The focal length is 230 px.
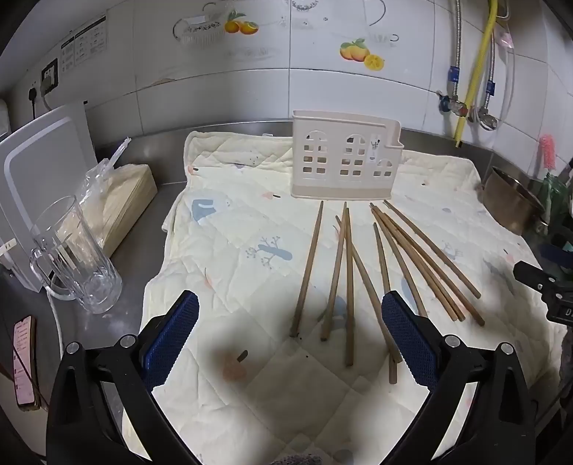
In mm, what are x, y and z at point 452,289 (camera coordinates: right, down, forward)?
(216, 76, 231)

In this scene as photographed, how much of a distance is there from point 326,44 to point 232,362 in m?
0.519

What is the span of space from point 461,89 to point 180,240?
0.702 meters

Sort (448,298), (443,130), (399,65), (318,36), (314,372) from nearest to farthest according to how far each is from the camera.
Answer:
(314,372) → (448,298) → (318,36) → (399,65) → (443,130)

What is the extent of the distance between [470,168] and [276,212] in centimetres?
56.4

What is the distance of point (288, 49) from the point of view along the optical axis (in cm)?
33.0

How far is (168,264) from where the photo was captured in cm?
26.6

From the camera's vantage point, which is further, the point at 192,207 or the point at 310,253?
the point at 192,207

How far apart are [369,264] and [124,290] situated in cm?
32.7

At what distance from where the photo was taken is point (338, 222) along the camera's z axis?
340 mm

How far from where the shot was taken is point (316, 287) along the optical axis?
0.818ft

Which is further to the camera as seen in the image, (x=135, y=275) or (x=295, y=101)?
(x=295, y=101)

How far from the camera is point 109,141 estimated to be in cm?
39.5

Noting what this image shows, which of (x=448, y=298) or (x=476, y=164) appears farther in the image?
(x=476, y=164)

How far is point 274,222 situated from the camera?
1.111 feet

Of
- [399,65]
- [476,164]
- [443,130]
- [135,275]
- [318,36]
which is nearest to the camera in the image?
[135,275]

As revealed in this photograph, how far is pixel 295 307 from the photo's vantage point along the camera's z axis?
228 mm

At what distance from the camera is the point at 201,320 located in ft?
0.692

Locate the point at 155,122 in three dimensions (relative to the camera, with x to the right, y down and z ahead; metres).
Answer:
(-0.289, -0.239, 0.394)

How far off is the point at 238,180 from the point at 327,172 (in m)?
0.168

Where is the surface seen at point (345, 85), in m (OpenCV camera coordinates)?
(0.119, -0.300, 0.382)

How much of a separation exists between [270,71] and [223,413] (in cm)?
51.2

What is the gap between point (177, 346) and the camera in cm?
8.1
